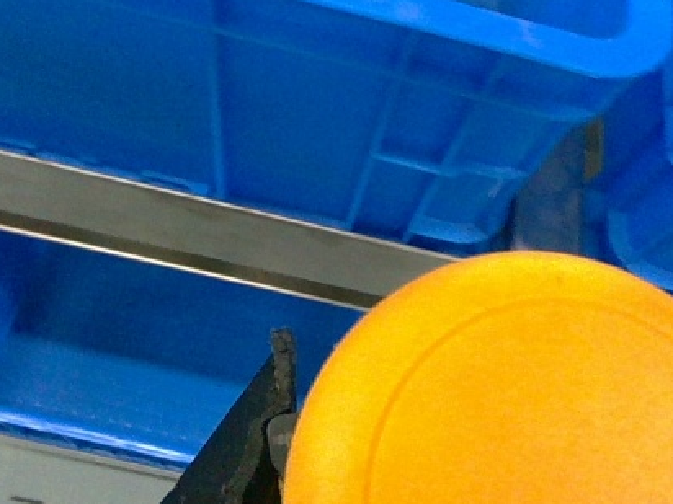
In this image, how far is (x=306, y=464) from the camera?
69mm

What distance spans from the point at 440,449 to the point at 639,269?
0.278 metres

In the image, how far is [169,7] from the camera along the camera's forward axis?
0.200 m

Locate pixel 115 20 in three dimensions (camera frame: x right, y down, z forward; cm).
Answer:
(-7.2, -7.5, 21.1)

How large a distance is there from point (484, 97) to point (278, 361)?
0.478 ft

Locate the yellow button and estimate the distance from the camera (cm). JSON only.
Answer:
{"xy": [548, 436], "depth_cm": 6.8}

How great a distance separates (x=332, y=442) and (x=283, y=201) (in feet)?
0.787

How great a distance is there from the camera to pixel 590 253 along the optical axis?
32.8 centimetres

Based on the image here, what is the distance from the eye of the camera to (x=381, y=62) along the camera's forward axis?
0.205m

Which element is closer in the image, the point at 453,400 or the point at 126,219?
the point at 453,400

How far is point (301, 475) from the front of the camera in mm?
69

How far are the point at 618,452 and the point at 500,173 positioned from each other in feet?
0.650

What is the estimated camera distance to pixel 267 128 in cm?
25.3

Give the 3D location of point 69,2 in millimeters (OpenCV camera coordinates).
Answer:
(-85, -80, 208)

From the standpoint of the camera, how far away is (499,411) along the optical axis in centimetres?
6.9

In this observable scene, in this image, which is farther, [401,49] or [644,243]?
[644,243]

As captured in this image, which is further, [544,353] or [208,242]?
[208,242]

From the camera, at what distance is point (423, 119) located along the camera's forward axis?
0.748ft
